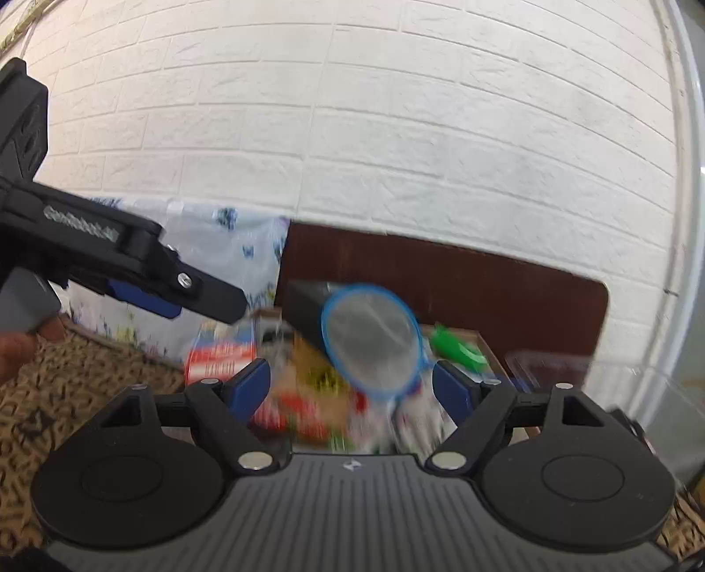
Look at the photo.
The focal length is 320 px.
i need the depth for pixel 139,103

41.6 centimeters, roughly.

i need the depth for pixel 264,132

42.8 centimeters, roughly.

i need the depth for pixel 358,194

44.5 centimeters, roughly.

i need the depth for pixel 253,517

4.1 centimeters, roughly.

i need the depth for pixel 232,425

6.8 centimeters, roughly.

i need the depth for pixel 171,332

48.2 centimeters, roughly.

